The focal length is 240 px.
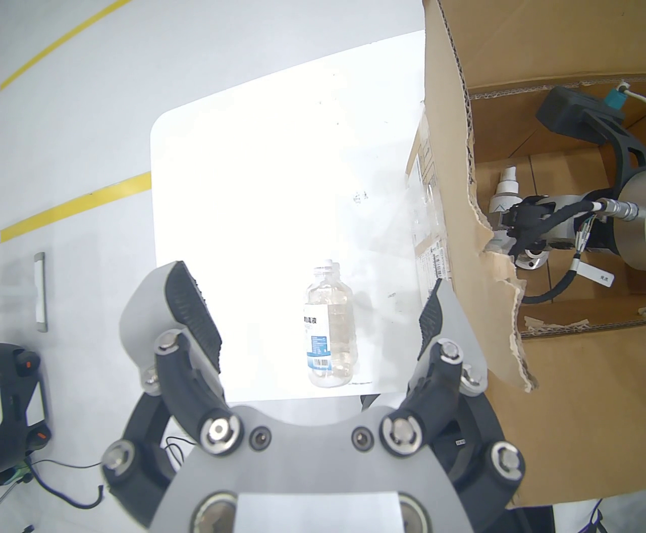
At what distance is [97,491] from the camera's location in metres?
1.159

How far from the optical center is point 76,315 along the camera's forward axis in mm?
1269

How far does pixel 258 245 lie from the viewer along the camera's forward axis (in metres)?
0.433

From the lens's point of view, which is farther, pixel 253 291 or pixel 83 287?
pixel 83 287

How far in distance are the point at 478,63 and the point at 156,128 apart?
59.1cm

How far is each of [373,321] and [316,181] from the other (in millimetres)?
255

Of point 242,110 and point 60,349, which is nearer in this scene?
point 242,110

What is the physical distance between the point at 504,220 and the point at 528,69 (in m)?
0.148

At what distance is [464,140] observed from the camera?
116 millimetres

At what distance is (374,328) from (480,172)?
291 mm

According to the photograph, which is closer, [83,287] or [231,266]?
[231,266]

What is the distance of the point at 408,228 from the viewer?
38.1 centimetres

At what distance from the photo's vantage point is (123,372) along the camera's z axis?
1.183 metres

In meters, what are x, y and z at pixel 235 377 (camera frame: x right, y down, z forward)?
(-0.145, 0.197, 0.433)

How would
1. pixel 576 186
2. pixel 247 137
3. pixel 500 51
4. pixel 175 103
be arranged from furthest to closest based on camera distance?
1. pixel 175 103
2. pixel 247 137
3. pixel 576 186
4. pixel 500 51

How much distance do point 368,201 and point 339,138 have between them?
0.125 metres

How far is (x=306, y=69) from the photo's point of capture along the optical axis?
434 mm

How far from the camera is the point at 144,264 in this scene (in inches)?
47.64

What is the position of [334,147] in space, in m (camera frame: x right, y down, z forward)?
(0.034, -0.211, 0.413)

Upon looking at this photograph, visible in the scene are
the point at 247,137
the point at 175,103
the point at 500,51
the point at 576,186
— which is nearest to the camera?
the point at 500,51

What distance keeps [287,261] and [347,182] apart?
0.169 m

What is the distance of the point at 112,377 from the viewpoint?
1193mm

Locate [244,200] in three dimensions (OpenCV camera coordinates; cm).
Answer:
(-13.1, -12.9, 44.5)
